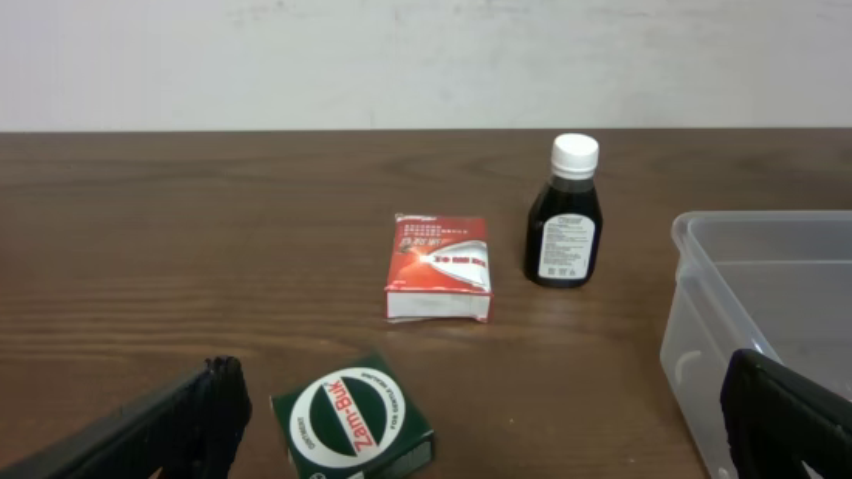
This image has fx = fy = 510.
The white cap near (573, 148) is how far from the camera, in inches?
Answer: Estimated at 12.8 inches.
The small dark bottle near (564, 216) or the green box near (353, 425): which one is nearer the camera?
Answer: The green box is nearer.
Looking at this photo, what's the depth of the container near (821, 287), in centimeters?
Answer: I'd say 29.6 centimeters.
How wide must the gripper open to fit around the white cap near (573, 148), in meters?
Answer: Roughly 0.029 meters.
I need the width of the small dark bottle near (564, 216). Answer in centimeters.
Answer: It measures about 4.8 centimeters.
